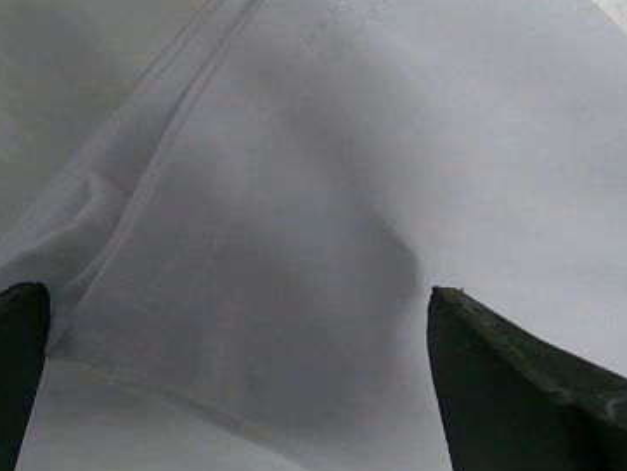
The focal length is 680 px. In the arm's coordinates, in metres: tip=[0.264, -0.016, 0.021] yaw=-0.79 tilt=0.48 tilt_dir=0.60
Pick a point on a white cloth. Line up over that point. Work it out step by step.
White cloth: pixel (397, 109)
Going straight down, the gripper lands at: (232, 283)
Gap right in the picture ≈ 0.036 m
Gap up in the picture ≈ 0.040 m
Picture right, in the arm's axes = (cos(yaw), sin(yaw)) = (cos(-0.79), sin(-0.79)) = (0.704, -0.710)
Picture up, in the arm's axes = (-sin(yaw), cos(yaw)) = (0.710, 0.704)
Move = gap right × picture right + gap up × picture up = 0.036 × (0.704, -0.710) + 0.040 × (0.710, 0.704) = (0.054, 0.003) m
Target = tip + move = (0.264, -0.016) + (0.054, 0.003) = (0.318, -0.013) m
Length of the move = √(0.054² + 0.003²) = 0.054 m
Lined up before moving (within 0.02 m)? 0.054 ≥ 0.02, so no
